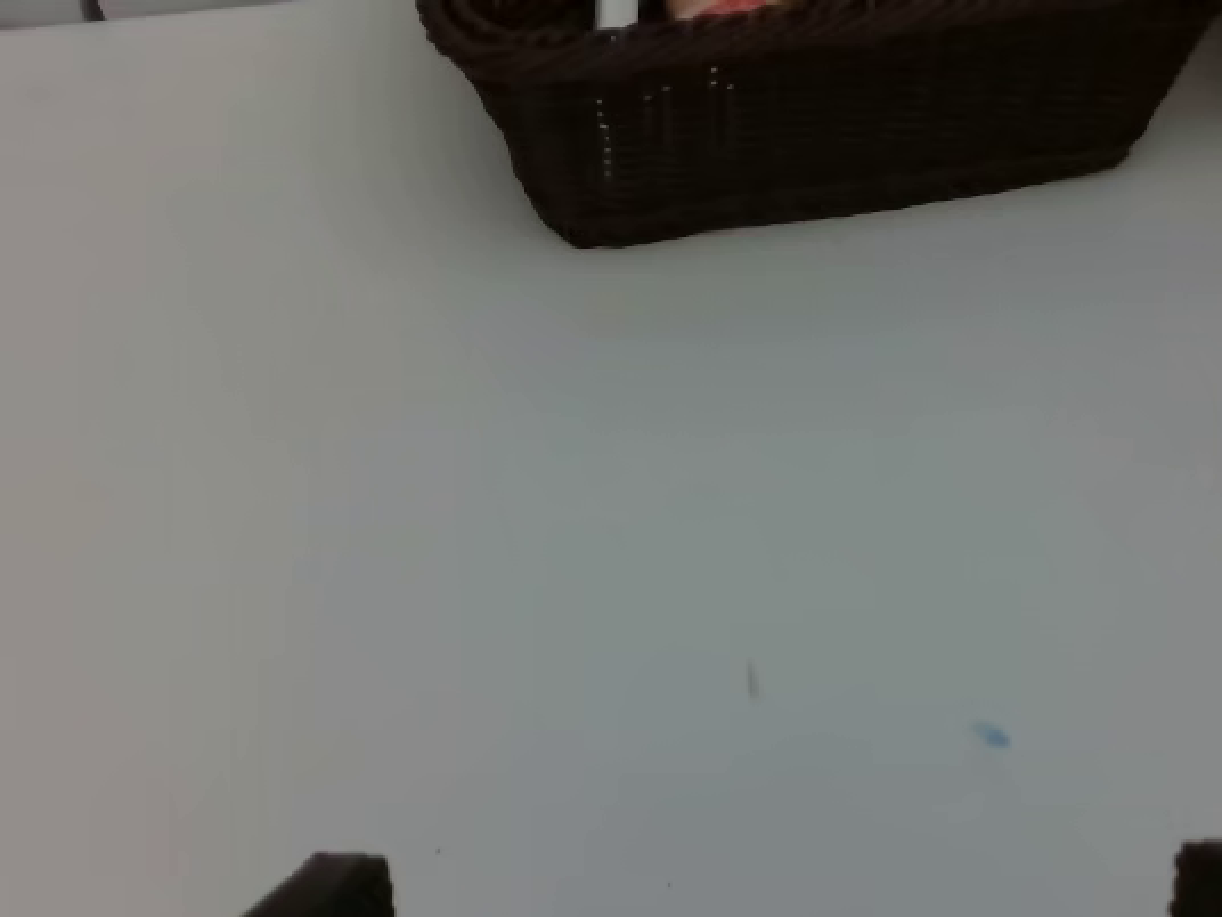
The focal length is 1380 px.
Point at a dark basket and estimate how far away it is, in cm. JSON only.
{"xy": [819, 126], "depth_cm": 49.7}
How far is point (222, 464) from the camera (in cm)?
47.2
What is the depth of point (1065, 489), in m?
0.474
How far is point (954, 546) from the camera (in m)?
0.458
